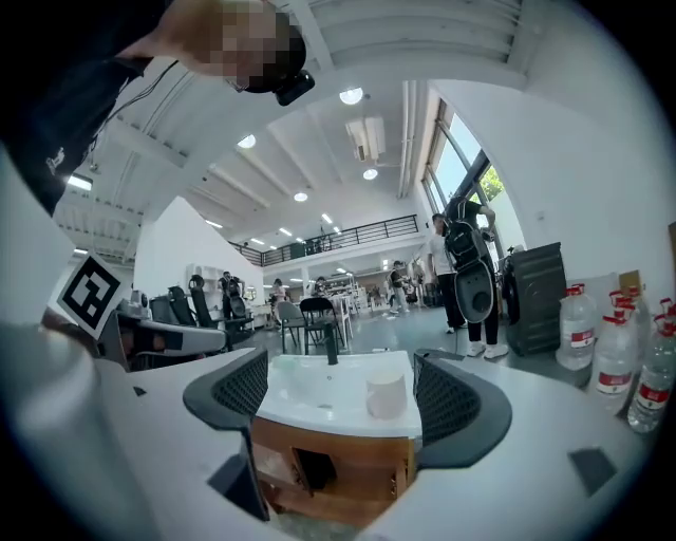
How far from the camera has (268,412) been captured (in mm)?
341

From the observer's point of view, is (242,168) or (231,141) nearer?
(231,141)

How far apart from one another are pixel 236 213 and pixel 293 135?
467.8 cm

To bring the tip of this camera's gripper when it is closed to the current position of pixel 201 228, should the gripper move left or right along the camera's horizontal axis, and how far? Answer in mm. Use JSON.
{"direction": "left", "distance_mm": 3505}

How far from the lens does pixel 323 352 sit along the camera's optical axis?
2.054 meters

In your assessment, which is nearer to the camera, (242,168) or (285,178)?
(242,168)

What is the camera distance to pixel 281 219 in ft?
22.004

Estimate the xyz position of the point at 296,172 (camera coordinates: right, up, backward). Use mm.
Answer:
(-1600, 3745, -5388)

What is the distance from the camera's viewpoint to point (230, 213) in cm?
643.8

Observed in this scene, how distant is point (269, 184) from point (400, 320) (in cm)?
659.1

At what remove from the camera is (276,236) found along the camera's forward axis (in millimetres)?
6777

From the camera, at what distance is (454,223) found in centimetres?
111.8

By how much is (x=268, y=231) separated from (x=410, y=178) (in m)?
6.333

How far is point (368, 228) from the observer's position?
6.165 metres

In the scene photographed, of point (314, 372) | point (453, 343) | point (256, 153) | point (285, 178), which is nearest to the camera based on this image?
point (314, 372)

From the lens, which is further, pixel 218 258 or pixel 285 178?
pixel 285 178

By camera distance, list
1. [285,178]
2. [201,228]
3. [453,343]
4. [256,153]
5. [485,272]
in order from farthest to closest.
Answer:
[285,178]
[256,153]
[201,228]
[453,343]
[485,272]

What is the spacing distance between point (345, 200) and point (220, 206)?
5.564m

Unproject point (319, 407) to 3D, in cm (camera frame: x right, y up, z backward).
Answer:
(-5.4, -38.8, -37.0)

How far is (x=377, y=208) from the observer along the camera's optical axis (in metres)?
6.213

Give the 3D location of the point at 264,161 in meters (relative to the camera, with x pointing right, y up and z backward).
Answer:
(-2.549, 3.805, -4.569)

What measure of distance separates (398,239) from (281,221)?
5.041 meters

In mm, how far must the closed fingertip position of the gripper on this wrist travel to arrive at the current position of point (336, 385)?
488

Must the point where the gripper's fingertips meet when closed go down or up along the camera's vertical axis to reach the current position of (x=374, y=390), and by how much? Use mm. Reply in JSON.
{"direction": "down", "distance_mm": 191}

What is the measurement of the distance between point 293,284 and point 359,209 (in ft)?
13.367

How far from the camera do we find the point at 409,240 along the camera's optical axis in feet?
18.944

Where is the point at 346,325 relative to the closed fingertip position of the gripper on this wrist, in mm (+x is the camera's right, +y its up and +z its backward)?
(148, -845, -2409)
